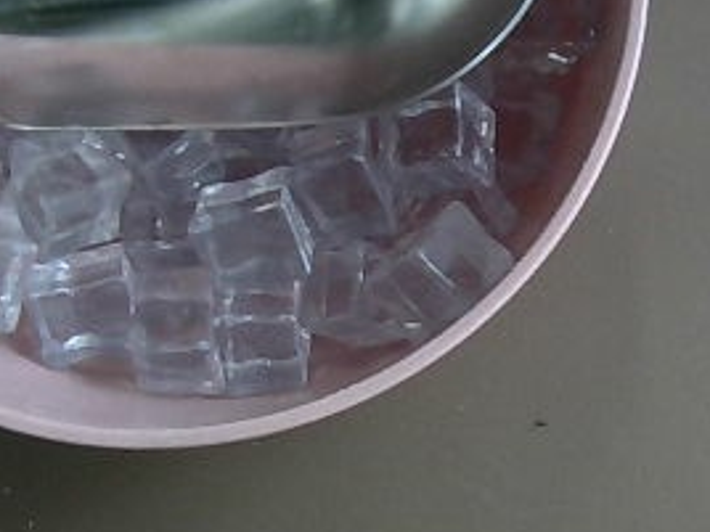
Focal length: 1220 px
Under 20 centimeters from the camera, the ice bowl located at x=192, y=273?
nope
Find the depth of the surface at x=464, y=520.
approx. 33.1 centimeters
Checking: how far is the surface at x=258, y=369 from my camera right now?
approx. 29.2 centimeters
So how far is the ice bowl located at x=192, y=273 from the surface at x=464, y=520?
approx. 10.1 centimeters
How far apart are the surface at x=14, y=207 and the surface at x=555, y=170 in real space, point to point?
approx. 12.6 centimeters
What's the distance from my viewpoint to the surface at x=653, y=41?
approx. 35.3 centimeters
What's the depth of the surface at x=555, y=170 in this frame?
approx. 27.6 centimeters
